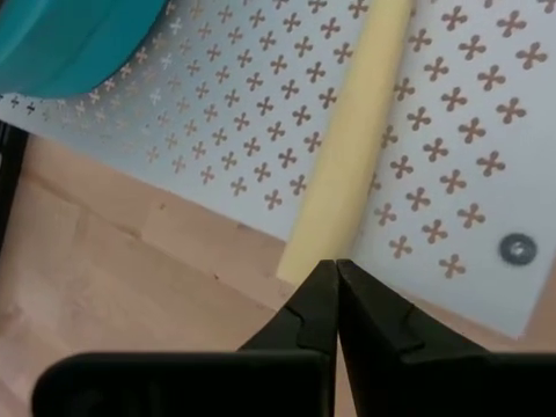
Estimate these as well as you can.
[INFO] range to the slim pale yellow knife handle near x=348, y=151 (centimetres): 11.5
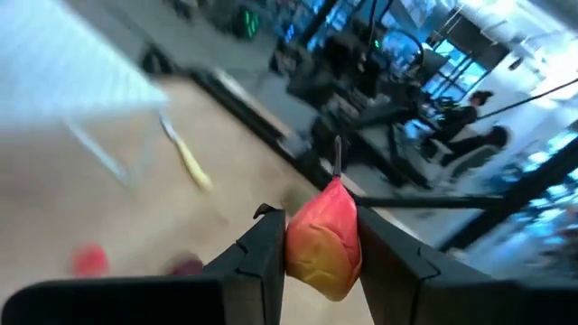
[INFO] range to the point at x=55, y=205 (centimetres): 31.4
